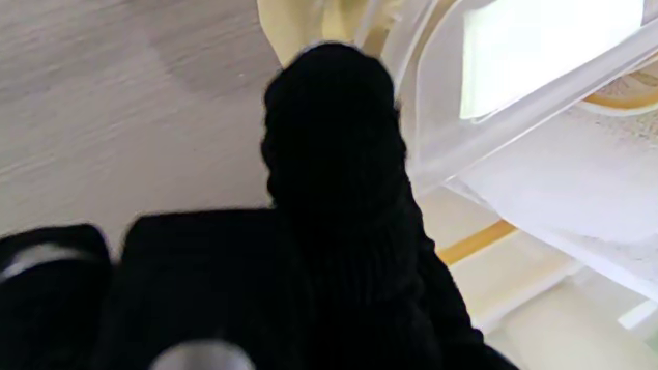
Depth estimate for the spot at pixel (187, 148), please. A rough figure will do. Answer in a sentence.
Judging by eye, the spot at pixel (187, 148) is 24 centimeters from the camera.
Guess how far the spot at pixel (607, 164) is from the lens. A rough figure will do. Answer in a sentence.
In this image, the depth of the spot at pixel (607, 164) is roughly 38 centimeters.
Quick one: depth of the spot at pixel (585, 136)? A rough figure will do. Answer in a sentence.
From the lens, the spot at pixel (585, 136) is about 40 centimeters away.
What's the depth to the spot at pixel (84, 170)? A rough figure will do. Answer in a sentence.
The estimated depth of the spot at pixel (84, 170) from the camera is 22 centimeters.
